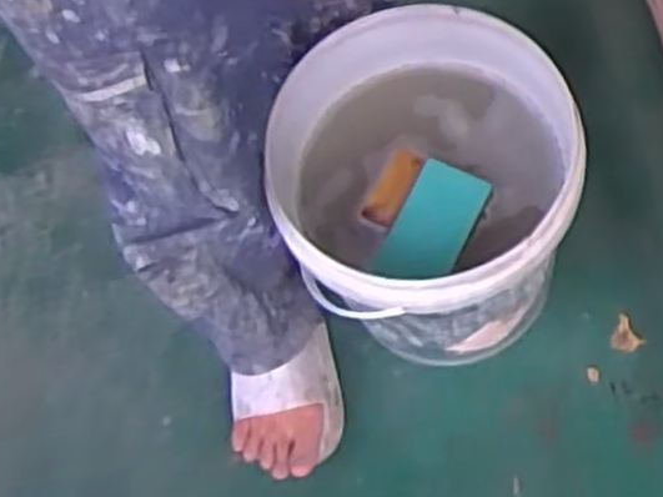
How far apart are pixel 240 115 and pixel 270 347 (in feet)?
1.172

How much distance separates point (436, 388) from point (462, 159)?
304 mm

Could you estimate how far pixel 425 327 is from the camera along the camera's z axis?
0.929 metres

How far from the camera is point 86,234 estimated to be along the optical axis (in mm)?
1232

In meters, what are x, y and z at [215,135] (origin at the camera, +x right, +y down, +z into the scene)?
(-0.078, -0.082, 0.693)

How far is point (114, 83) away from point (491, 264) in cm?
34.2

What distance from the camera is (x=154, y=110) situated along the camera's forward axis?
0.666m

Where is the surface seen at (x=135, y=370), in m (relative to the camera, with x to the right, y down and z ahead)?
(-0.208, 0.132, 1.132)

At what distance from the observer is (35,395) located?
1.137 metres

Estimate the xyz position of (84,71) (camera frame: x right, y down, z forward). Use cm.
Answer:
(-15.0, -11.3, 62.5)

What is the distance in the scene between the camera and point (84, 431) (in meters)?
1.111

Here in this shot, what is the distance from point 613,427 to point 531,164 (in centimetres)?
34.1

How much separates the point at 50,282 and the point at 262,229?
0.363 metres

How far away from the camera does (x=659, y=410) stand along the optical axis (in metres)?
1.041

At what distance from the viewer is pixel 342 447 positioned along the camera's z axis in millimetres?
1084

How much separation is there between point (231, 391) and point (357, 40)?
42.0cm

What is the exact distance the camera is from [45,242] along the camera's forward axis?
3.954ft

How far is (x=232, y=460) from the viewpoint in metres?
1.078
